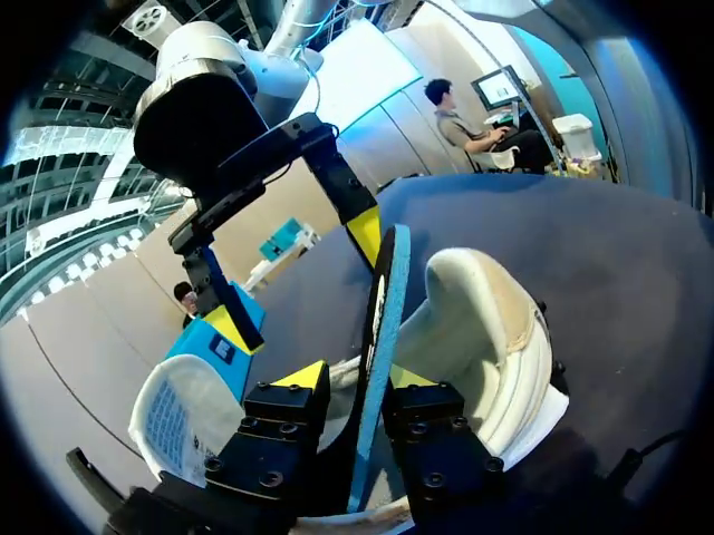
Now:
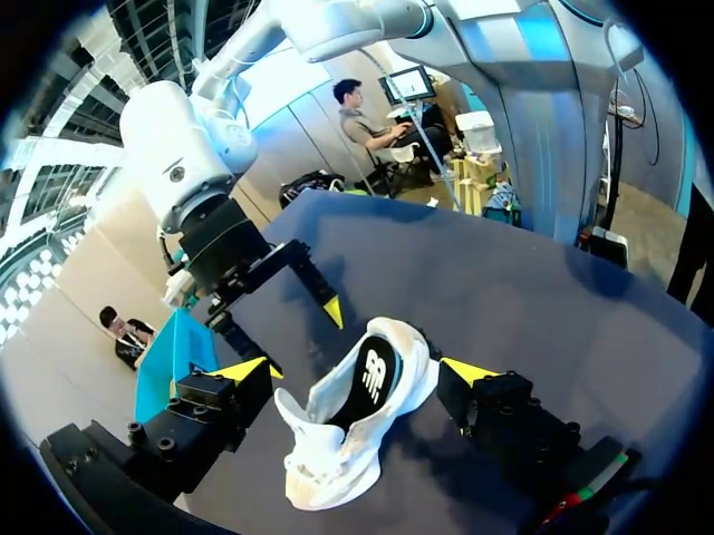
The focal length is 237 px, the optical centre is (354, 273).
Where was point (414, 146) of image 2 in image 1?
[514, 151]
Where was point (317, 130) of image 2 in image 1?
[413, 131]
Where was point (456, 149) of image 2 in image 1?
[557, 160]
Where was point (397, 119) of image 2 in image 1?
[495, 125]
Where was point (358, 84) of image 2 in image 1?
[449, 84]
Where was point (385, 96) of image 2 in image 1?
[480, 101]
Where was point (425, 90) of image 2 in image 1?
[519, 94]
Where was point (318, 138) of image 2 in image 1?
[415, 140]
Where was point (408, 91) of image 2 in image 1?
[502, 95]
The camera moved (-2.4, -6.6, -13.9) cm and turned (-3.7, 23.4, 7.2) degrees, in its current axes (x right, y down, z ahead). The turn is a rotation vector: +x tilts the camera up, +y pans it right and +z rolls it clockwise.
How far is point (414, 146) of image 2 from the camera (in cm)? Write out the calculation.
Match in image 1: (514, 151)
Lens distortion: too large to triangulate
Depth by eye: about 163.5 cm
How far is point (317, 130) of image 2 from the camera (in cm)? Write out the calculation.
Match in image 1: (413, 131)
Lens distortion: too large to triangulate
Depth by eye: about 184.2 cm
